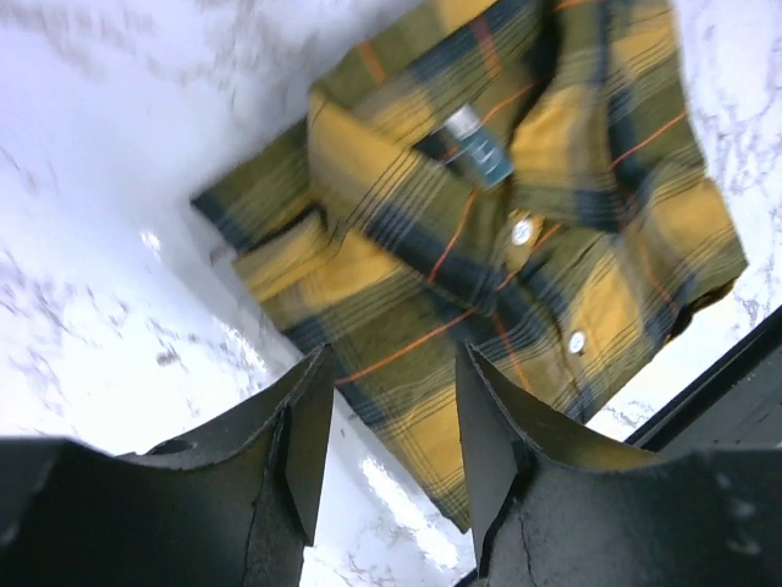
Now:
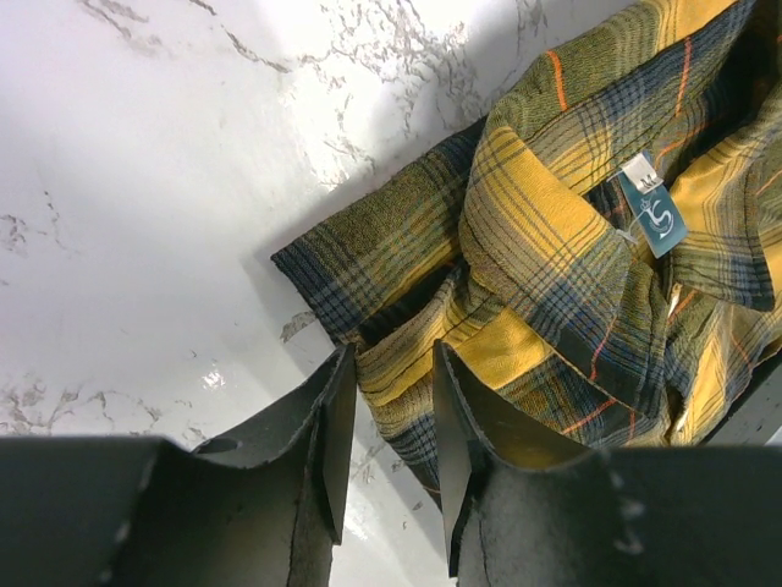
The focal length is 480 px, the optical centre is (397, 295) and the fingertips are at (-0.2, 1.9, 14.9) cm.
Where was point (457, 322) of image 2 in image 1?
[326, 244]
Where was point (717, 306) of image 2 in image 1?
[605, 241]
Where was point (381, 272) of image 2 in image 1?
[262, 206]
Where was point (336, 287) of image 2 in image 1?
[228, 216]
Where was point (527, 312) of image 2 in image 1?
[363, 229]
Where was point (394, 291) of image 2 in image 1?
[278, 221]
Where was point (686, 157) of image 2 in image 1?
[524, 110]
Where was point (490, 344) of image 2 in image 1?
[344, 256]
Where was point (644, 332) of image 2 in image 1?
[483, 248]
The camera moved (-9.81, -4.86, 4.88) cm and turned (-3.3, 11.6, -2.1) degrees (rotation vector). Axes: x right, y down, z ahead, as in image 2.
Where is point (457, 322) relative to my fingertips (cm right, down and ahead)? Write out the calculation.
In image 1: (326, 244)
Lens distortion: small
Corrected for the turn = (326, 244) rotated by (3.3, -11.6, 2.1) degrees = (224, 208)
Disparity in x = 224 − 457 = -233 px
Pixels from centre = 224 − 397 = -173 px
Depth = (focal length × move right − pixels from centre × move ahead) / disparity = (480 × (-9.81) − (-173) × 4.88) / (-233) = (-4708.8 − (-844.24)) / (-233) = -3864.56 / (-233) = 16.6 cm
Right of the camera = (x − centre x) × depth / focal length = (457 − 397) × 16.6 / 480 = 2.1 cm
Down from the camera = (y − centre y) × depth / focal length = (322 − 295) × 16.6 / 480 = 0.9 cm
From the fingertips = (right, down, depth) − fingertips = (2.1, 0.9, 16.6) − (-0.2, 1.9, 14.9) = (2.3, -1.0, 1.7) cm
Between the fingers? no
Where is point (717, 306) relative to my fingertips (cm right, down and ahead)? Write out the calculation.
In image 1: (605, 241)
Lens distortion: small
Corrected for the turn = (605, 241) rotated by (3.3, -11.6, 2.1) degrees = (501, 223)
Disparity in x = 501 − 717 = -216 px
Pixels from centre = 501 − 397 = 104 px
Depth = (focal length × move right − pixels from centre × move ahead) / disparity = (480 × (-9.81) − 104 × 4.88) / (-216) = (-4708.8 − 507.52) / (-216) = -5216.32 / (-216) = 24.1 cm
Right of the camera ≈ 16.2 cm
Down from the camera ≈ 0.6 cm
From the fingertips = (right, down, depth) − fingertips = (16.2, 0.6, 24.1) − (-0.2, 1.9, 14.9) = (16.4, -1.3, 9.2) cm
Between the fingers? no
